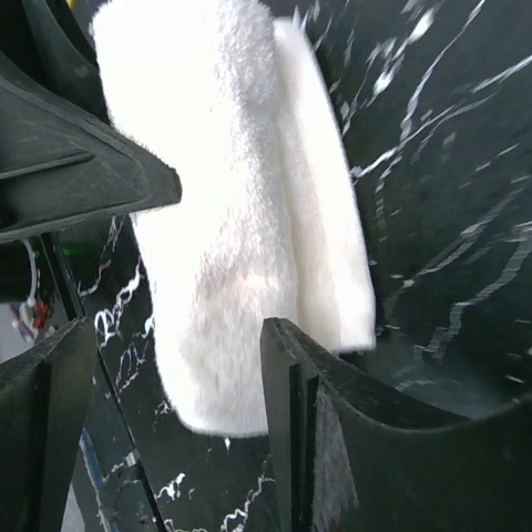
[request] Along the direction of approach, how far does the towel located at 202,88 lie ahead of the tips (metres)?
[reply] 0.070
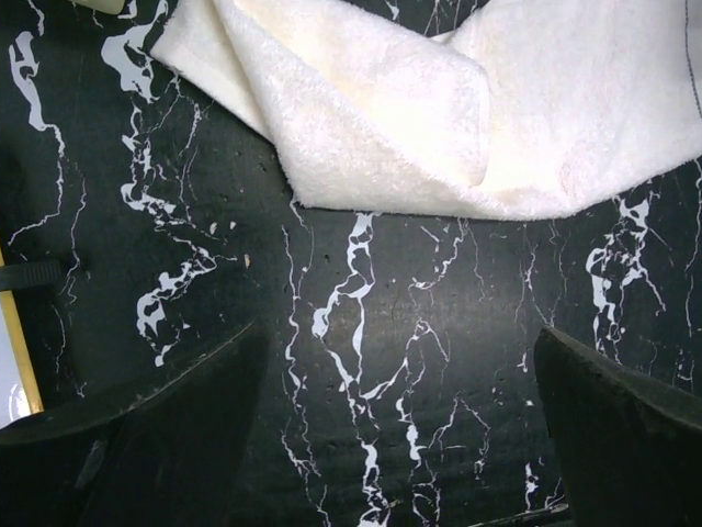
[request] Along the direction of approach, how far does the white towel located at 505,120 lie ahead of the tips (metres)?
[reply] 0.212
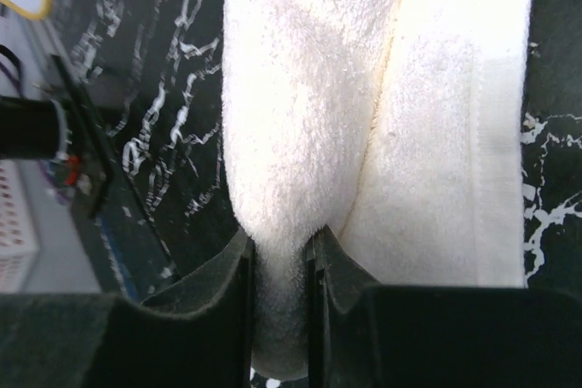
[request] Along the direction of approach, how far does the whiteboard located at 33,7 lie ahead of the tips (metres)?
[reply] 0.278
